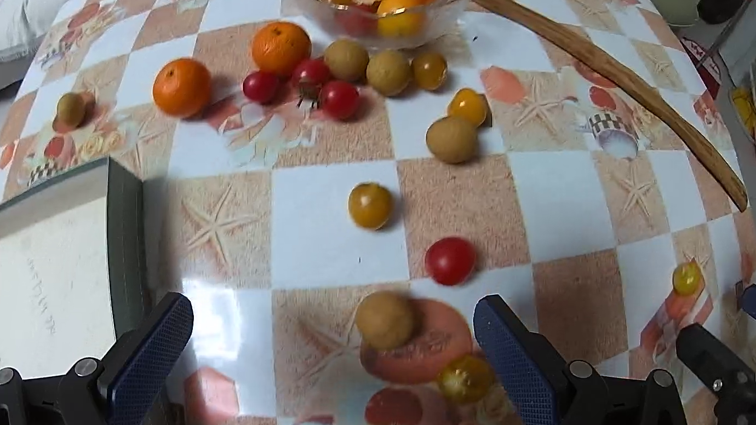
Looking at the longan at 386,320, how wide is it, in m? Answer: 0.024 m.
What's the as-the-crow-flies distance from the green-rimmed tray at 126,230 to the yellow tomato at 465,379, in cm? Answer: 18.1 cm.
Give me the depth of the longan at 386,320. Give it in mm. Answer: 131 mm.
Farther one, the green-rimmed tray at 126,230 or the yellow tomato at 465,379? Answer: The green-rimmed tray.
